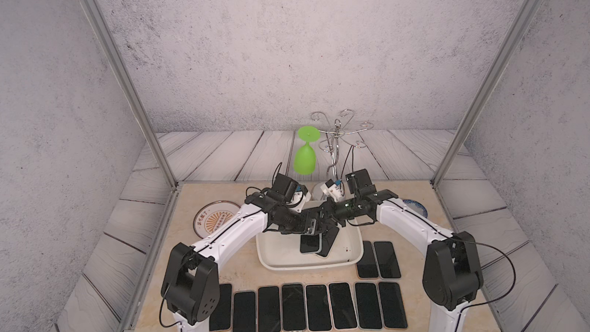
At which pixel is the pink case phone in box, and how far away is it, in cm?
(385, 251), 100.6 cm
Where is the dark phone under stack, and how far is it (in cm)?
(367, 267), 96.6 cm
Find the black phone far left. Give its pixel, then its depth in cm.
(244, 307), 87.8 cm
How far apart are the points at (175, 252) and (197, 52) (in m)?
0.671
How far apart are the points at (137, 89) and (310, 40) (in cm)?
60.2
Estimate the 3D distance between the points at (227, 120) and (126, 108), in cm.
33.9
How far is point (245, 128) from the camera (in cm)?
107.1
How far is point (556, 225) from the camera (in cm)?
71.1
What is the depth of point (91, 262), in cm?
76.6
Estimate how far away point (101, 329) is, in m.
0.806
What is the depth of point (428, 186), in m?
1.229
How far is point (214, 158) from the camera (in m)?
1.181
